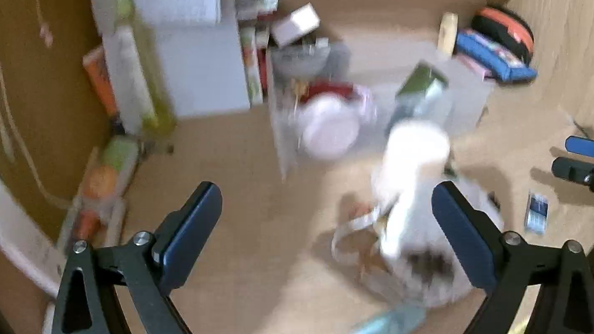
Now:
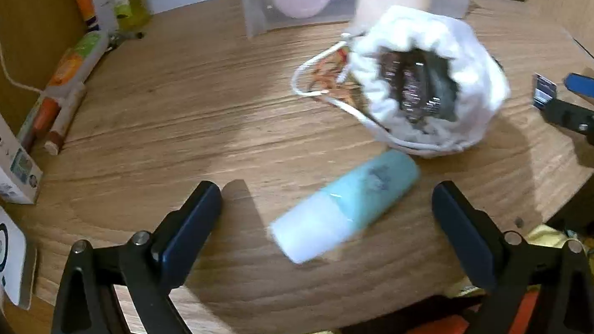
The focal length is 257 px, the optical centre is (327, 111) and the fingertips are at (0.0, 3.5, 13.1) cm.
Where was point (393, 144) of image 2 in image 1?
[407, 301]
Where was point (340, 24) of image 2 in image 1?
[363, 158]
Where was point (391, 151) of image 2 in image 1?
[405, 305]
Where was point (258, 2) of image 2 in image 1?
[289, 141]
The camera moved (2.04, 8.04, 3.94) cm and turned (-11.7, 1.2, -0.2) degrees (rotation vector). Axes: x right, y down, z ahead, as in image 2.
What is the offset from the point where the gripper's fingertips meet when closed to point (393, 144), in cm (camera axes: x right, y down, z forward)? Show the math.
Same point in image 1: (407, 301)
Lens distortion: too large to triangulate
Estimated depth ~ 12.3 cm
Right of the camera = (x - centre x) * depth / focal length = (393 - 327) * 12.3 / 257 = 3.2 cm
Down from the camera = (y - centre y) * depth / focal length = (144 - 111) * 12.3 / 257 = 1.6 cm
Offset = (right, down, depth) - fingertips = (3.2, 1.6, 12.3) - (0.0, 3.5, 13.1) = (3.2, -1.9, -0.8) cm
Between the fingers? no
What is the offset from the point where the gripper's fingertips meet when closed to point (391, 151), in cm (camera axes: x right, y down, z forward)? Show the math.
Same point in image 1: (405, 305)
Lens distortion: too large to triangulate
Estimated depth ~ 12.2 cm
Right of the camera = (x - centre x) * depth / focal length = (391 - 327) * 12.2 / 257 = 3.0 cm
Down from the camera = (y - centre y) * depth / focal length = (151 - 111) * 12.2 / 257 = 1.9 cm
Offset = (right, down, depth) - fingertips = (3.0, 1.9, 12.2) - (0.0, 3.5, 13.1) = (3.0, -1.6, -0.9) cm
Between the fingers? maybe
